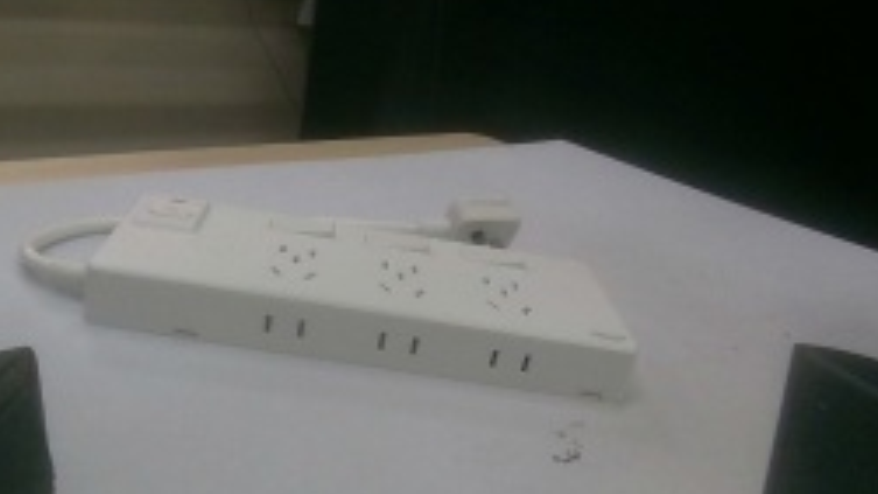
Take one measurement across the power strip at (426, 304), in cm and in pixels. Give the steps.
True size ≈ 21.1 cm
Edge pixels: (95, 254), (631, 336)
Apparent size = sqrt((631 - 95)^2 + (336 - 254)^2) = 542 px
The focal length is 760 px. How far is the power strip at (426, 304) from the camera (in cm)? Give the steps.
Depth = focal length * true size / apparent size = 760 * 21.1 / 542 = 29.6 cm
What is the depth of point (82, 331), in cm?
28.4
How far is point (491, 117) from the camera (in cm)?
131.0
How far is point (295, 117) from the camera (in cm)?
204.3
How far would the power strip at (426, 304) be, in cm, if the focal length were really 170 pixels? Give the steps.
Depth = focal length * true size / apparent size = 170 * 21.1 / 542 = 6.6 cm
